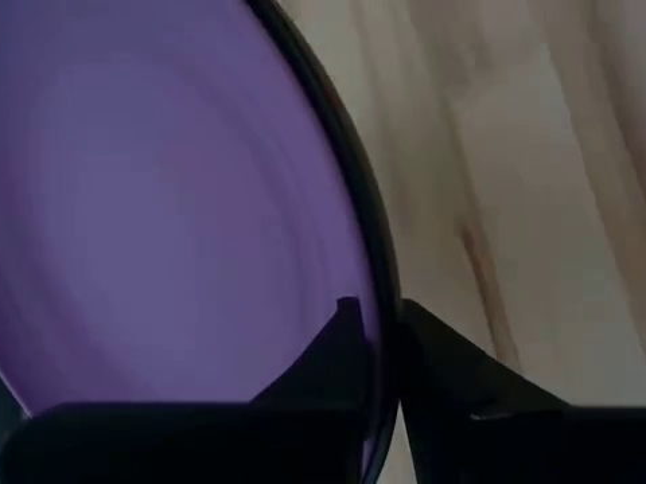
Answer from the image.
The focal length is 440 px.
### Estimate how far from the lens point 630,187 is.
It's 14.5 centimetres away.

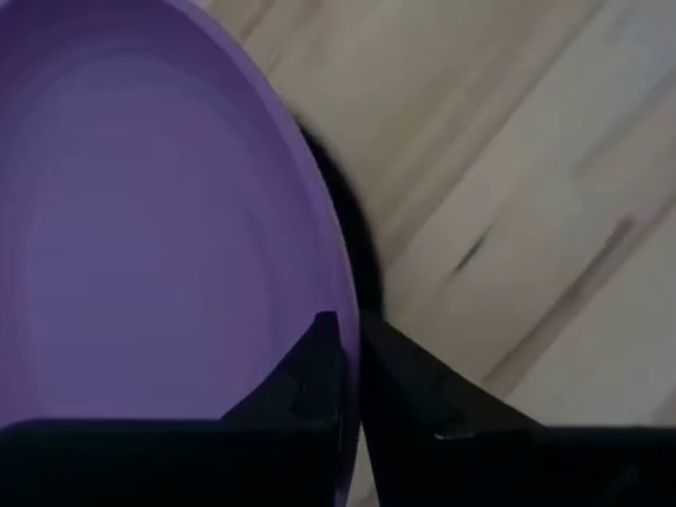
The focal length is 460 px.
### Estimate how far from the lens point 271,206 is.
It's 11.9 centimetres away.

